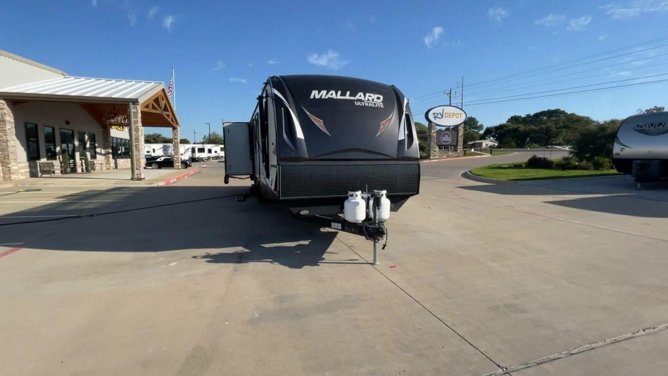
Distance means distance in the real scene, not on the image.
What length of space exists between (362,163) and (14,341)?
4454 mm

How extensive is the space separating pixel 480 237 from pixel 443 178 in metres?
13.3

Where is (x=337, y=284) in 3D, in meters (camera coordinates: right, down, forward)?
(0.05, 1.24, 4.48)

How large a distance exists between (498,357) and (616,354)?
3.26 ft

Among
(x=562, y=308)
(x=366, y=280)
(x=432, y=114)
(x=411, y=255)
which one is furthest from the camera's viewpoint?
(x=432, y=114)

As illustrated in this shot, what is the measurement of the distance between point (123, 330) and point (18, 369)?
2.48 feet

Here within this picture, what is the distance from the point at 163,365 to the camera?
2828 millimetres

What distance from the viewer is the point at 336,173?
539 centimetres

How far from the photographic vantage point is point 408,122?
238 inches

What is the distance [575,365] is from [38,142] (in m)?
24.5

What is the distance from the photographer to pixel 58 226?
7.83m

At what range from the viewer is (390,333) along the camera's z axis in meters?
3.33

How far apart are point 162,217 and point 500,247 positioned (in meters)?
7.82

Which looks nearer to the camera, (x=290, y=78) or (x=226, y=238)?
(x=290, y=78)

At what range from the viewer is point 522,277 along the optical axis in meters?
4.68

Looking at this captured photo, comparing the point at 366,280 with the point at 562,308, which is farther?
the point at 366,280

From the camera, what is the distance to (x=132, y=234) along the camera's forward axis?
7.12 m

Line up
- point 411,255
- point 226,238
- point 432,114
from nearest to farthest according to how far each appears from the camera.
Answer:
point 411,255, point 226,238, point 432,114

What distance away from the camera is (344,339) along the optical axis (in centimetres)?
322

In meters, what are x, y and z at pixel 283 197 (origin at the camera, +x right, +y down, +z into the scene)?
(-0.75, 0.14, 5.24)

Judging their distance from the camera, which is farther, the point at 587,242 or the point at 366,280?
the point at 587,242

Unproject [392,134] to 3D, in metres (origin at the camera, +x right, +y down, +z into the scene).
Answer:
(0.98, -0.88, 5.78)

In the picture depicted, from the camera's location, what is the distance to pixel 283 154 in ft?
16.9
